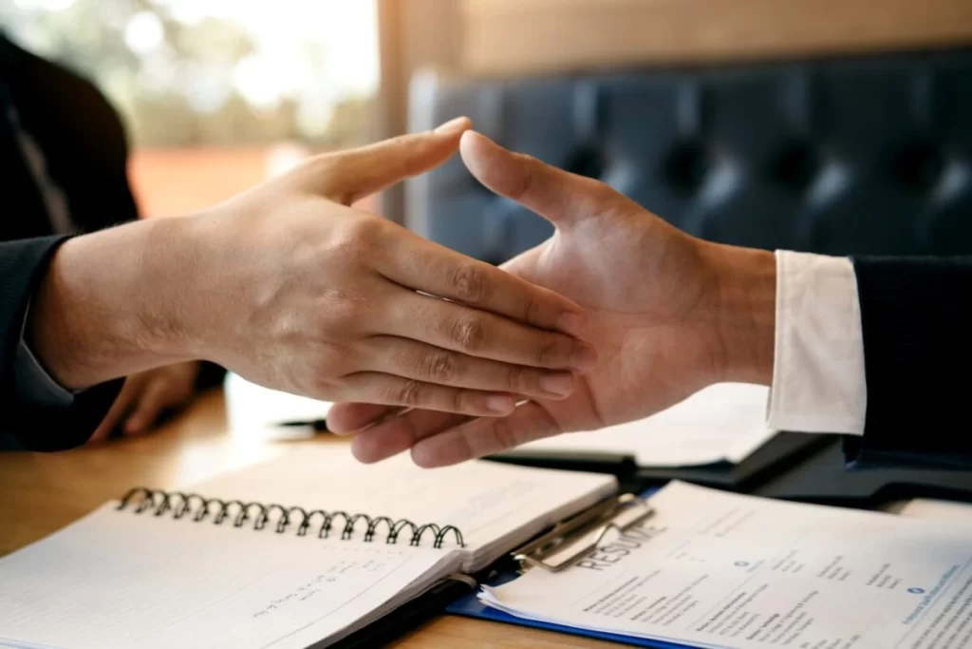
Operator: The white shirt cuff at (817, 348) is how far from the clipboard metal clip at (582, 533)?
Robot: 14.6 cm
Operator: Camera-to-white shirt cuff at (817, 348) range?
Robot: 70.7 cm
